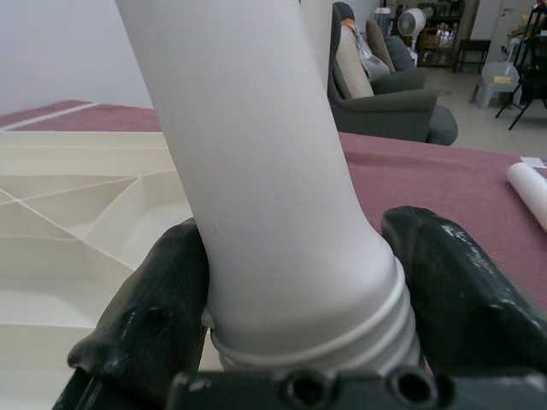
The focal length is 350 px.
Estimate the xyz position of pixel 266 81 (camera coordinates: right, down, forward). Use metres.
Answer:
(-0.002, -0.022, 0.065)

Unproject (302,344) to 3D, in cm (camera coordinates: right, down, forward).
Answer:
(0.5, 2.7, 6.6)

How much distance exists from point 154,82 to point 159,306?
0.139 feet

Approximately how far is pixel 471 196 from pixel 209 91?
14.67 inches

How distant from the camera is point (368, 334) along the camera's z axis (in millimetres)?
65

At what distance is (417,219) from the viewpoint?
0.08 metres

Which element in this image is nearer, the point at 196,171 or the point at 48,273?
the point at 196,171

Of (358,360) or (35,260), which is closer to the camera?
(358,360)

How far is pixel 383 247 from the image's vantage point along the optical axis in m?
0.07

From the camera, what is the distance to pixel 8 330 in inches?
6.79

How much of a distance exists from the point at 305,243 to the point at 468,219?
0.31 meters

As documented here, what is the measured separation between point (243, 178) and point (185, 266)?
0.02m

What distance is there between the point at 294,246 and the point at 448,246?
30 mm

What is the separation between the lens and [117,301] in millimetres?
62

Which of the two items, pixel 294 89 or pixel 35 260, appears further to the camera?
pixel 35 260

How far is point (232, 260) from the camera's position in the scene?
7.0 centimetres

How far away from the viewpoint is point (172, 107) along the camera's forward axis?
0.223ft

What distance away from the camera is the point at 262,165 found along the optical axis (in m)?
0.07

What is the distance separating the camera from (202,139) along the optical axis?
6.7 centimetres

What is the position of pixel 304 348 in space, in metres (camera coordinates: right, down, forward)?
(0.006, 0.028, 0.066)
